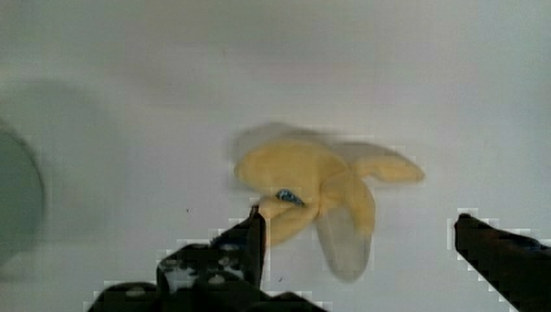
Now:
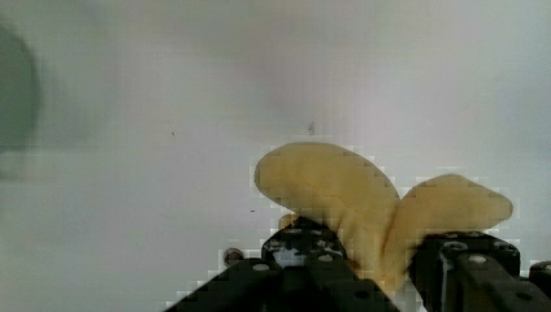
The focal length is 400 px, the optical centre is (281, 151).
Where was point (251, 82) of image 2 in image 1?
[213, 44]
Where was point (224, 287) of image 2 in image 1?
on the gripper
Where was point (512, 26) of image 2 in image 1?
out of view
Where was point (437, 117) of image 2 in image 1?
[412, 49]
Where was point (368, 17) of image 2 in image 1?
out of view
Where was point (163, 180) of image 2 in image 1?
[139, 161]
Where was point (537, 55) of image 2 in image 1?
out of view
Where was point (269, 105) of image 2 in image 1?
[236, 66]
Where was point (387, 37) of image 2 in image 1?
out of view
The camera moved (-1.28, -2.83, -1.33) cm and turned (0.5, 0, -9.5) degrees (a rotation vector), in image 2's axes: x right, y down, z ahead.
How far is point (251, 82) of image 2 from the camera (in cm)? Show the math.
In image 1: (213, 44)
Lens distortion: small
With the camera's turn undone = (213, 44) rotated by (-0.5, 0, 9.5) degrees = (231, 38)
Disparity in y = 38 - 82 = -44 px
Pixels from centre = 38 - 151 = -113 px
Depth = (focal length * move down - pixels from centre * move ahead) / disparity = (400 * (-2.83) - (-113) * (-1.33)) / (-44) = (-1132 - 150.29) / (-44) = -1282.29 / (-44) = 29.1 cm
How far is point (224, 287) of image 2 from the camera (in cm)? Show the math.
In image 1: it moves with the camera, so can't triangulate
Depth ~ 9.6 cm
